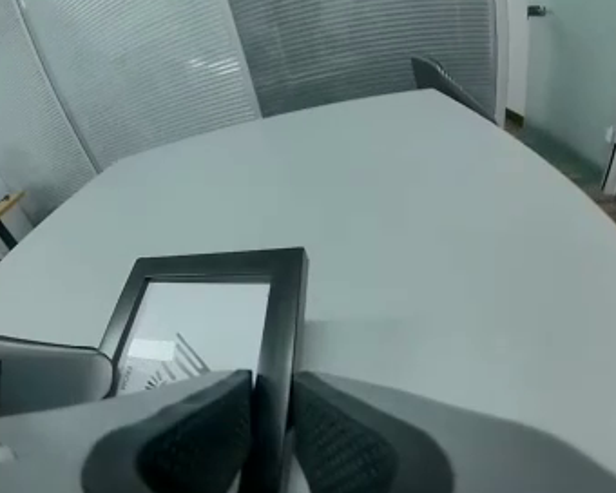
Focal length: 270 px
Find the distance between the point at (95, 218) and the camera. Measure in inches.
Around 17.1 inches.
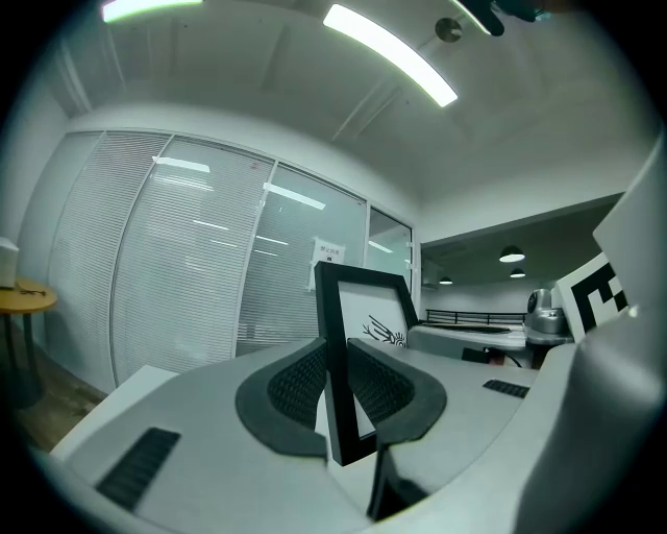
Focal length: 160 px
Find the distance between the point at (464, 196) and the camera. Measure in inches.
Around 71.2 inches.
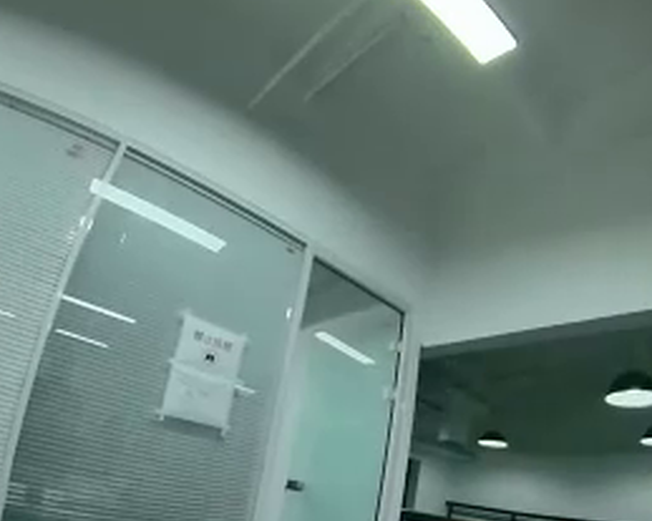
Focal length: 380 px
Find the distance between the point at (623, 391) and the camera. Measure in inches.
Around 112.1 inches.
